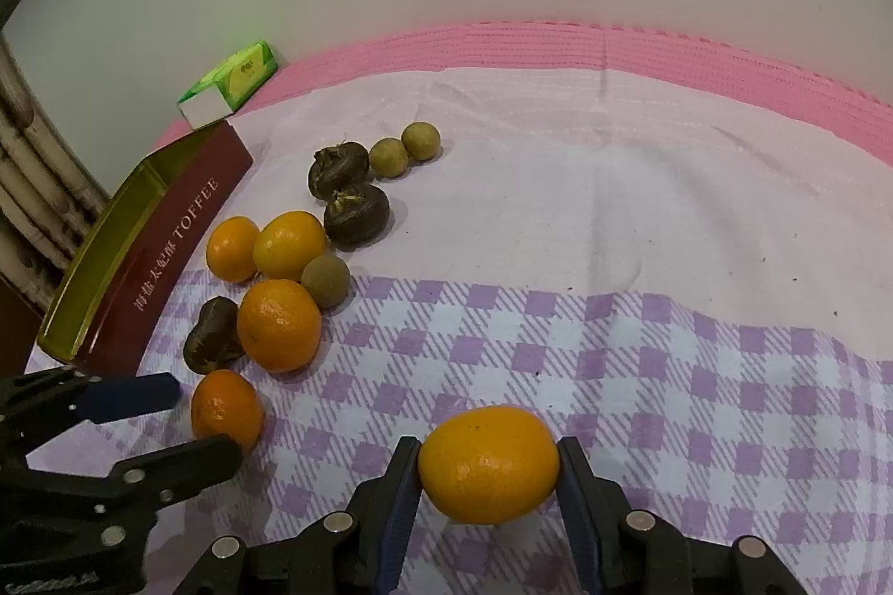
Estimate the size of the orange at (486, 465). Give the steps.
Real size ≈ 3.8 cm
Edges: (424, 488), (553, 441)
Size in pixels = √((553 − 424)² + (488 − 441)²) = 137 px
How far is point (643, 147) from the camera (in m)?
0.204
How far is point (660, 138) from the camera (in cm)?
20.7
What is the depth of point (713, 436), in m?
0.128
